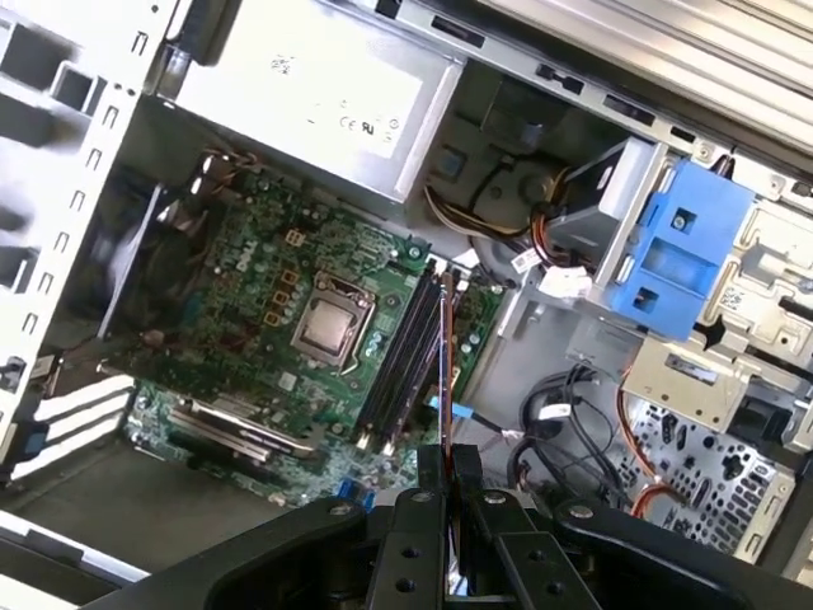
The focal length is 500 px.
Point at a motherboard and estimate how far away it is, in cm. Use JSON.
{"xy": [288, 381], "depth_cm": 41.1}
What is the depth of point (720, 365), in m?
0.260
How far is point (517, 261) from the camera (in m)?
0.380
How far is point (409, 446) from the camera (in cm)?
41.1
